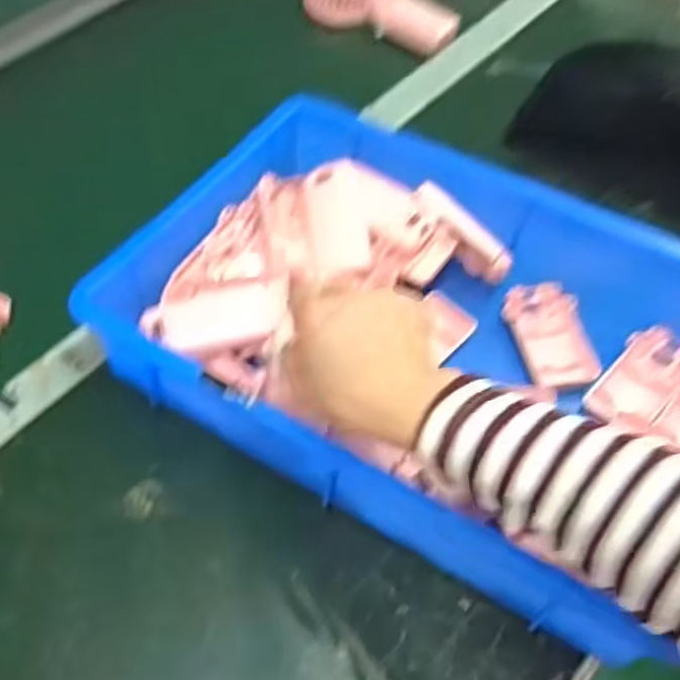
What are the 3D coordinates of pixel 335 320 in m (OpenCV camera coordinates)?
(-0.005, -0.007, 0.392)

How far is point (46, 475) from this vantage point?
1.540 ft

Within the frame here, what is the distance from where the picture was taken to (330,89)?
0.989 m

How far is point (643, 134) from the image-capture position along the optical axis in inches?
29.30

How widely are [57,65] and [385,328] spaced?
664 mm

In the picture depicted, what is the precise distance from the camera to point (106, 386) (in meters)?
0.532

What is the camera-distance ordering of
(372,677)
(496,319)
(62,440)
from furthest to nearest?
1. (496,319)
2. (62,440)
3. (372,677)

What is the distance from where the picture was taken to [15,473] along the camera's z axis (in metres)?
0.468

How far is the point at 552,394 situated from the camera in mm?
542

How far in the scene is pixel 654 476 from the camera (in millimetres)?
322

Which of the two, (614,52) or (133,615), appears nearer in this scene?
(133,615)

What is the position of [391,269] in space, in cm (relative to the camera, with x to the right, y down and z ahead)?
(3.5, -4.8, 58.2)

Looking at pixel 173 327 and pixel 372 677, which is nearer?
pixel 372 677

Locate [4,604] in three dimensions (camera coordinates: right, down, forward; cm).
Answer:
(-21.6, 16.8, 41.2)

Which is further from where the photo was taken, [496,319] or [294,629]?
[496,319]

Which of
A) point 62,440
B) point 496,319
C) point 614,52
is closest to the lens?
point 62,440

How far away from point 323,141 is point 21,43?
41.7cm

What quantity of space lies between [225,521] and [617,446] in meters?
0.249

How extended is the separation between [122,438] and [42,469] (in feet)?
0.199

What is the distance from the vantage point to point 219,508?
1.546ft

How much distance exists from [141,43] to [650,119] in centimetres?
56.9

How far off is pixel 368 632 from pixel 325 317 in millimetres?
194

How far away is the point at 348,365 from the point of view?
0.379 m
